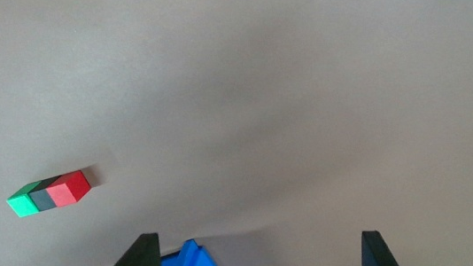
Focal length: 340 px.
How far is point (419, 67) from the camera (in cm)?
42.6
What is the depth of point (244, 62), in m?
0.437
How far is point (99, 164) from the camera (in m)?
0.510
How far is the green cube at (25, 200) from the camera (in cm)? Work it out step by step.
Physical span ≈ 4.2 cm
Edge pixels: (22, 188), (30, 214)
Apparent span = sqrt((30 - 22)^2 + (214 - 188)^2) = 27 px
Depth = focal length * physical span / apparent span = 340 * 4.2 / 27 = 52.9 cm
